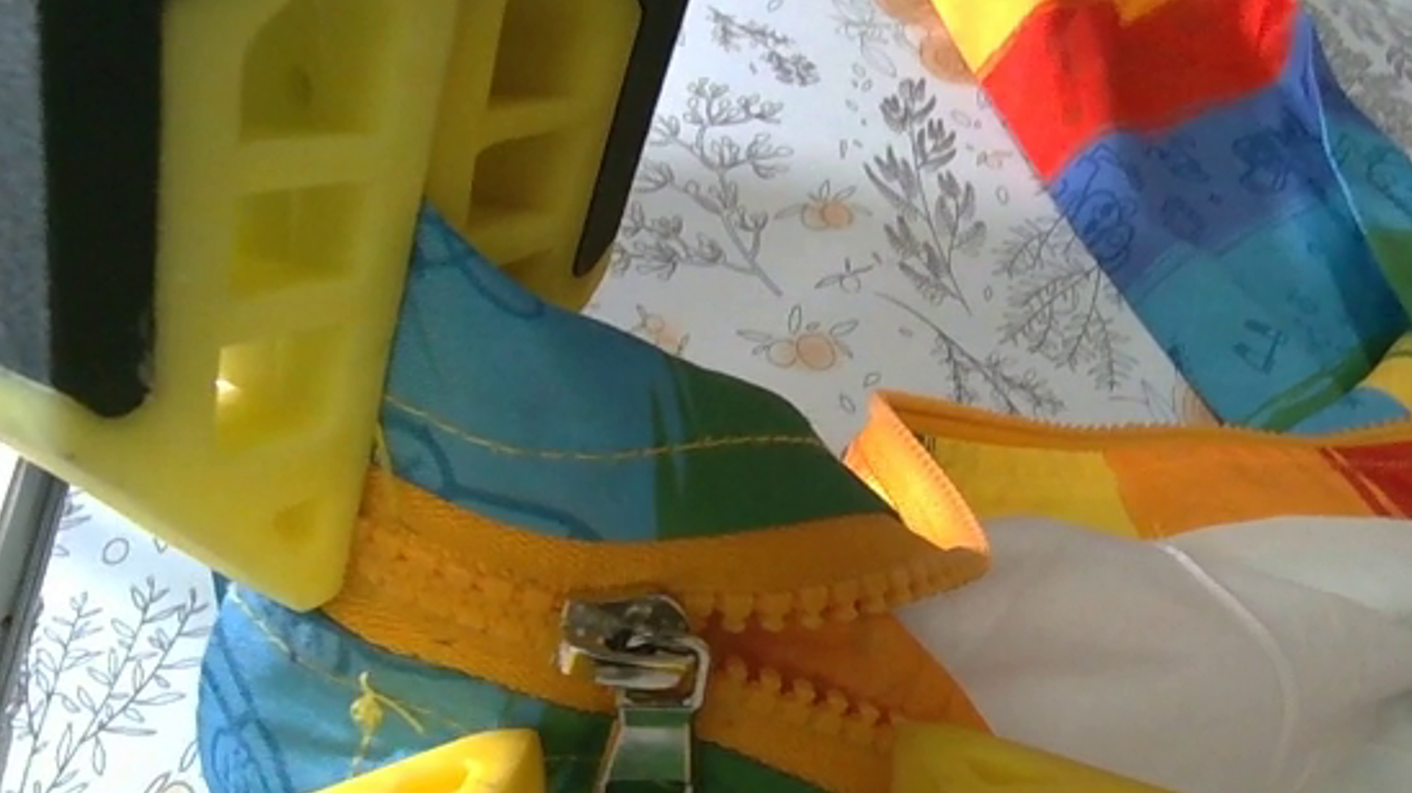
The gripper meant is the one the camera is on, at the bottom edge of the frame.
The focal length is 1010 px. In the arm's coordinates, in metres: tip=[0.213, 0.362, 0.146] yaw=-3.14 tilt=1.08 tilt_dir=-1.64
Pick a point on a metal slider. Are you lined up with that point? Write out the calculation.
Metal slider: at (632, 644)
Where the gripper would land if it went straight down: (723, 768)
Gap right in the image ≈ -0.010 m
Gap up in the image ≈ 0.005 m
Image right, in the arm's axes = (cos(yaw), sin(yaw)) = (cos(-3.14), sin(-3.14)) = (-1.000, -0.002)
Image up, in the arm's axes = (-sin(yaw), cos(yaw)) = (0.002, -1.000)
Move = gap right * image right + gap up * image up = -0.010 * (-1.000, -0.002) + 0.005 * (0.002, -1.000) = (0.010, -0.005) m
Goal = tip + move = (0.213, 0.362) + (0.010, -0.005) = (0.223, 0.357) m
Distance to move = sqrt(0.010^2 + (-0.005)^2) = 0.011 m
Lined up (within 0.02 m)? 0.011 < 0.02, so yes
